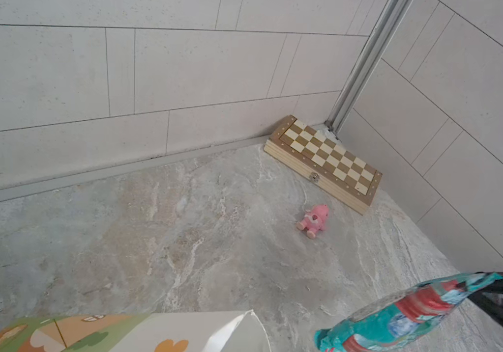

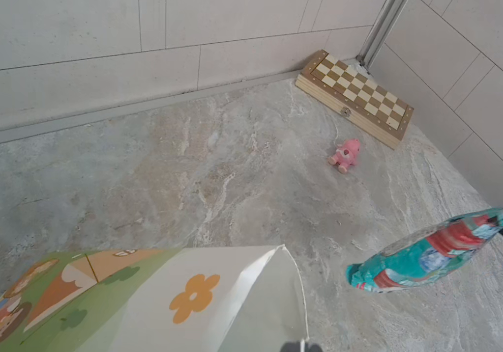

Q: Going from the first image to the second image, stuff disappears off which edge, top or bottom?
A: Top.
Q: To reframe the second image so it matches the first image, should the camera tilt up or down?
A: Up.
